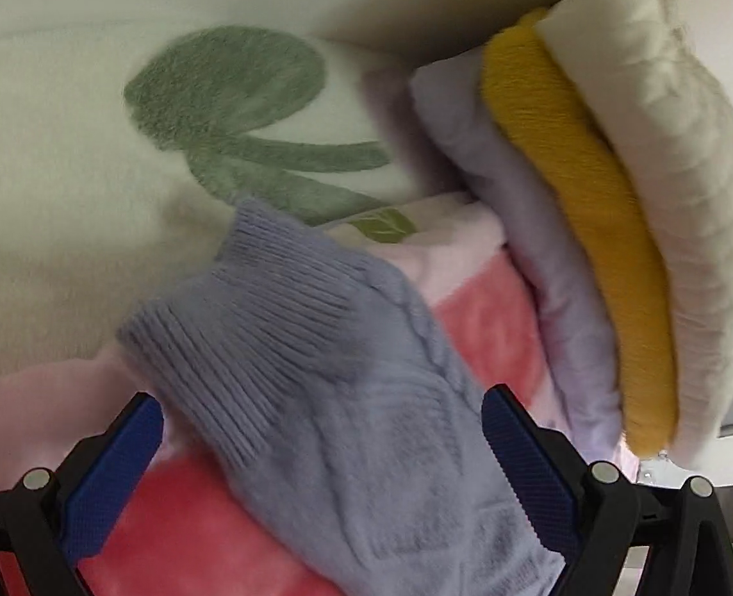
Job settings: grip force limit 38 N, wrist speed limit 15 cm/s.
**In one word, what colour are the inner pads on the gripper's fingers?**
Blue

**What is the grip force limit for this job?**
The grip force limit is 38 N.

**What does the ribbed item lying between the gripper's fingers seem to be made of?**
It seems to be made of knitted yarn.

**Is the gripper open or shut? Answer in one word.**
Open

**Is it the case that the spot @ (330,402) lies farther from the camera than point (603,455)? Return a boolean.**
false

